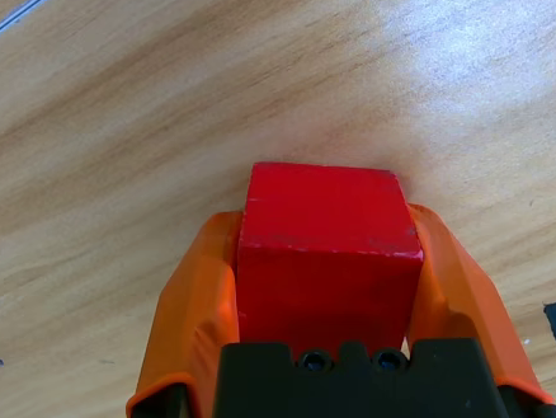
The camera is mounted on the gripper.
- In this picture, how far from the camera is the spot at (180, 248)?
A. 16 cm B. 2 cm C. 4 cm D. 8 cm
- A
- The red cube at (325, 258) — depth?
A. 1 cm B. 11 cm C. 5 cm D. 2 cm
- B
- Q: distance between the spot at (268, 371) and the red cube at (325, 258)?
A. 2 cm B. 7 cm C. 1 cm D. 4 cm
- D
- Between the spot at (241, 413) and the spot at (180, 248), how far is it?
A. 6 cm B. 10 cm
- B
- How much deeper does the spot at (61, 310) sit in the image than the spot at (498, 132)?
A. 2 cm B. 5 cm C. 10 cm
- B
- I'd like the distance from the camera to the spot at (241, 413). No need to be exact.
- 7 cm
